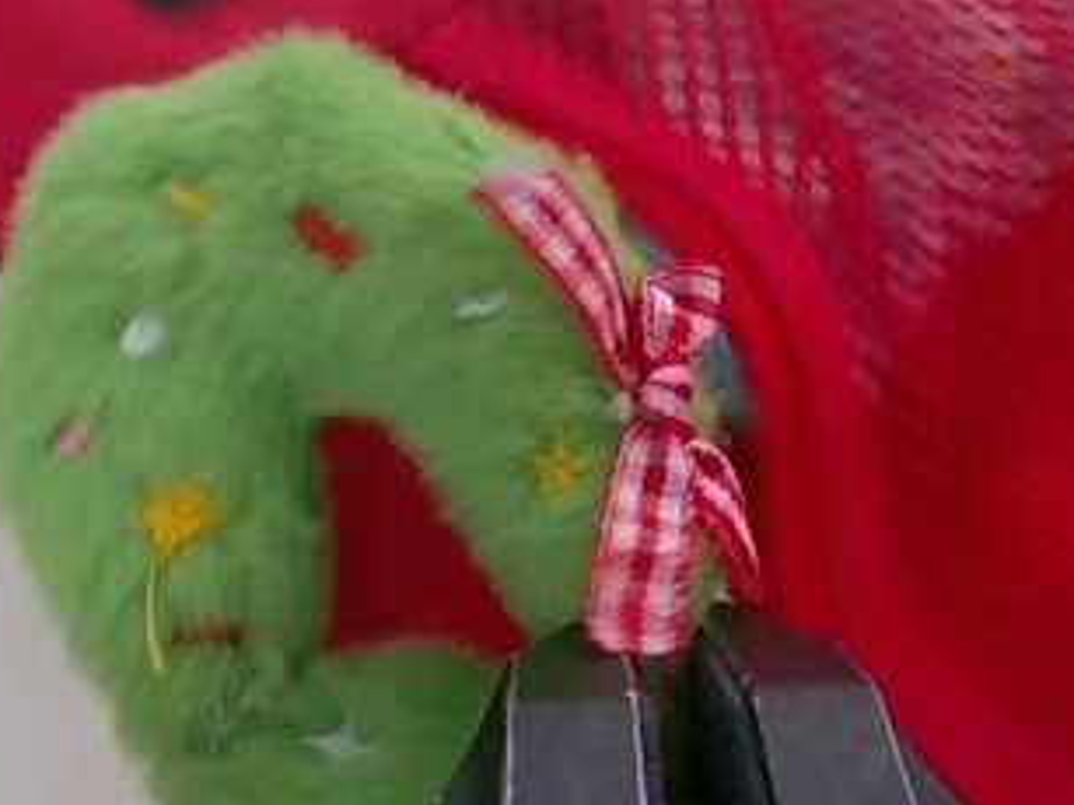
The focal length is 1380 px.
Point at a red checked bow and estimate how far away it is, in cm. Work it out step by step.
Position in the image: (673, 488)
Opposite edges: (593, 217), (692, 607)
Apparent size = √((692 − 593)² + (607 − 217)²) = 402 px
True size ≈ 2.9 cm
Depth = focal length × true size / apparent size = 1380 × 2.9 / 402 = 10.0 cm
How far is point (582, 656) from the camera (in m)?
0.089
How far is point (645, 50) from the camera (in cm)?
15.4
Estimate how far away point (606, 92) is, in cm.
15.1
